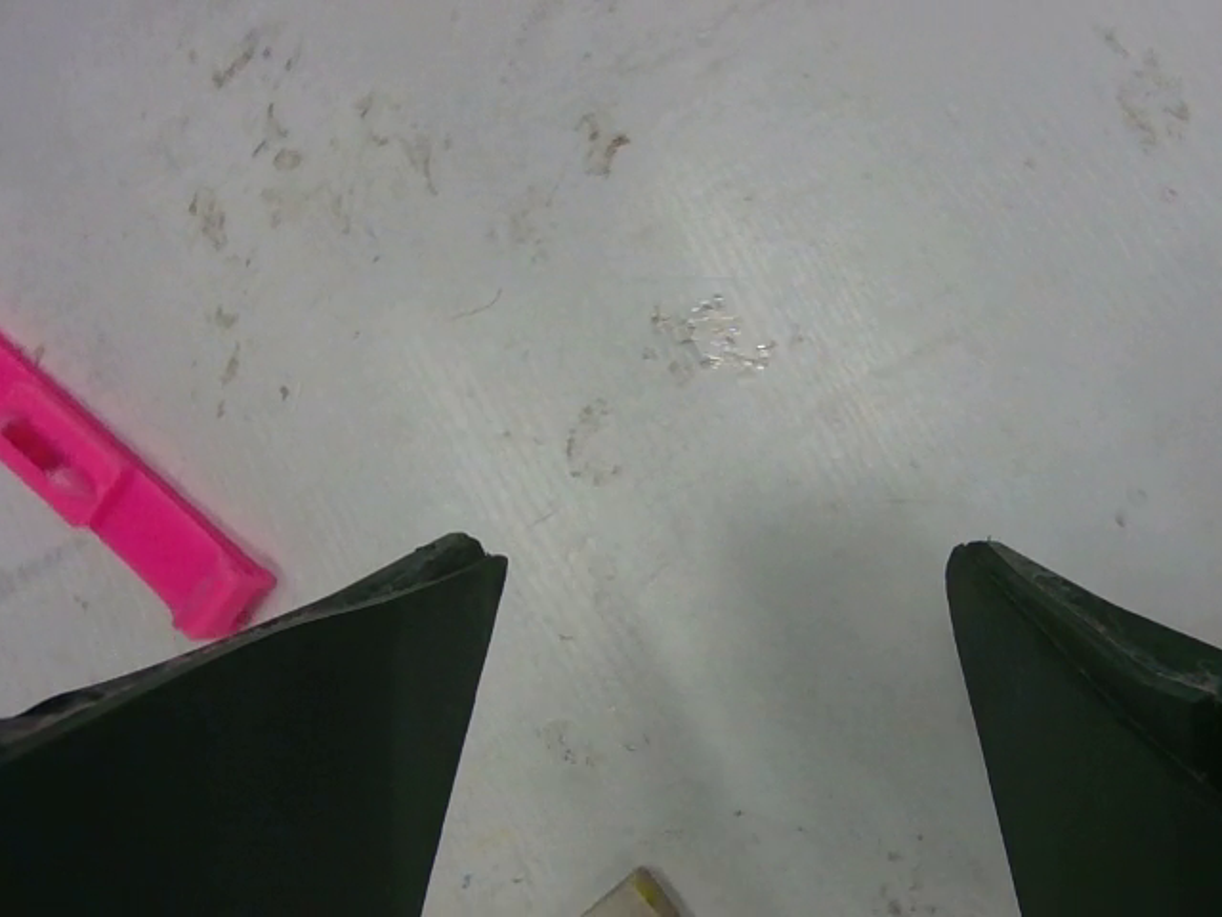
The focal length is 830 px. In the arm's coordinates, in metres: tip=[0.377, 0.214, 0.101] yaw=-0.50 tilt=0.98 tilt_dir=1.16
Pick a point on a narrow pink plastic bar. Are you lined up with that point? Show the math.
Narrow pink plastic bar: at (52, 444)
Going straight down, the gripper lands at: (763, 552)
Error right in the picture ~ -0.224 m
Error up in the picture ~ 0.033 m
Picture right, in the arm's axes = (cos(yaw), sin(yaw)) = (cos(-0.50), sin(-0.50)) = (0.878, -0.479)
Picture up, in the arm's axes = (-sin(yaw), cos(yaw)) = (0.479, 0.878)
Move = error right * picture right + error up * picture up = -0.224 * (0.878, -0.479) + 0.033 * (0.479, 0.878) = (-0.181, 0.136) m
New position = tip + move = (0.377, 0.214) + (-0.181, 0.136) = (0.196, 0.350) m
Length of the move = sqrt((-0.181)**2 + 0.136**2) = 0.226 m
Lined up (within 0.02 m)? 0.226 >= 0.02, so no
